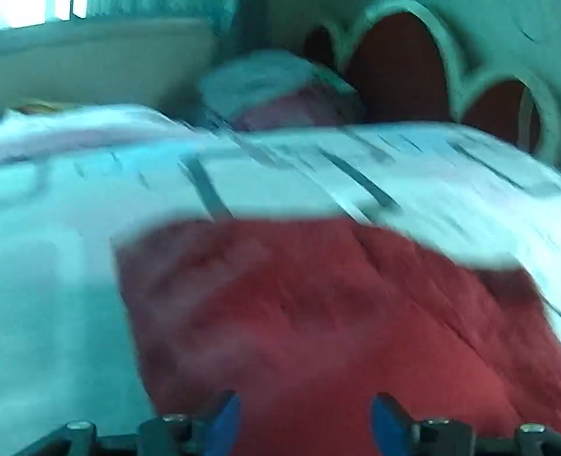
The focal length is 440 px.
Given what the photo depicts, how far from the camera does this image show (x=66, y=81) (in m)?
1.61

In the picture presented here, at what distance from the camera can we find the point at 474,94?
125.1 cm

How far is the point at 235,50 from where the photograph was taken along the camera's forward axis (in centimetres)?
184.8

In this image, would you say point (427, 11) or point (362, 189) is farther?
point (427, 11)

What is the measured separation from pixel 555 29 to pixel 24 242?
52.48 inches

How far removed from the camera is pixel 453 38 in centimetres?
128.5

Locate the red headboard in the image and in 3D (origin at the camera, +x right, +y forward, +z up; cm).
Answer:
[400,57], at (42.4, 149.3, 64.1)

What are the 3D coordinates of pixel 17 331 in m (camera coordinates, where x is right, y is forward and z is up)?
(-0.204, 0.286, -0.071)

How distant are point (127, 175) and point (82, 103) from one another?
1.38 meters

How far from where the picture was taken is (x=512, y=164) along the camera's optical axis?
762 mm

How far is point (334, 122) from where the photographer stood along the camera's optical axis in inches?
59.72

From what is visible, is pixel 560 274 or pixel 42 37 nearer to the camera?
pixel 560 274

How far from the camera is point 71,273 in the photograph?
14.07 inches

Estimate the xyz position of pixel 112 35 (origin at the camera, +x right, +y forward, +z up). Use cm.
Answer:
(-71.2, 163.8, 83.4)

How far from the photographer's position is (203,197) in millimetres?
496

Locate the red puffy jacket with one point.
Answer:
(346, 344)

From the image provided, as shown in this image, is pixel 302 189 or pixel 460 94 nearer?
pixel 302 189

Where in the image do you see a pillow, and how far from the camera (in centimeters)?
[276, 86], 153.3 centimeters

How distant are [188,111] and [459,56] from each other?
3.475 feet

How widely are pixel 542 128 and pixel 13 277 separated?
1.26m
